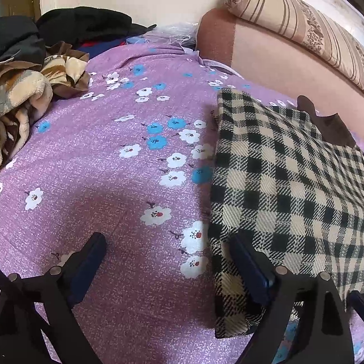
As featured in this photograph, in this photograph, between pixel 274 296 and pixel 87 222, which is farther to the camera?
pixel 87 222

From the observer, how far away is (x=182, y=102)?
9.25 inches

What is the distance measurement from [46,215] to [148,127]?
0.14 m

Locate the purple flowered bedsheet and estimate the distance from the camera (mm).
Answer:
[92,173], 145 mm

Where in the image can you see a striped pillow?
[324,38]

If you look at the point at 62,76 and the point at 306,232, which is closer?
the point at 306,232

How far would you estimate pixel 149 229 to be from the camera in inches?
4.88

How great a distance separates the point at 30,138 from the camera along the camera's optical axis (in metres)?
0.17

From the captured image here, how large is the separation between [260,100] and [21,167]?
1.317 ft

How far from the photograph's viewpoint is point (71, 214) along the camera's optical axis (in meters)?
0.12

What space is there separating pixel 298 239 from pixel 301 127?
0.739 ft

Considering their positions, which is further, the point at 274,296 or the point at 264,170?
the point at 264,170

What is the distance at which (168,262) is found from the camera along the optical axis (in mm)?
111

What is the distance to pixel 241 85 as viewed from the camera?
32.5cm

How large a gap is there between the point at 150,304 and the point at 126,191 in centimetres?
9.2

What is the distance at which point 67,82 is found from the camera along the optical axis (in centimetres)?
20.2

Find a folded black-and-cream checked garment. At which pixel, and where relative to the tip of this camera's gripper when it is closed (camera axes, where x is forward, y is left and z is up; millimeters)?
(281, 179), offset (-10, -89, 41)

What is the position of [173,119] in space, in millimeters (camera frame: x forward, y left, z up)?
(206, 9, 78)

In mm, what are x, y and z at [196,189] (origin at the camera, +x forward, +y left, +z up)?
(151, -13, -7)

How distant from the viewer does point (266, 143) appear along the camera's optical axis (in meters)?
0.14

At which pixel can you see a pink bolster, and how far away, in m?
(290, 73), 0.340 m
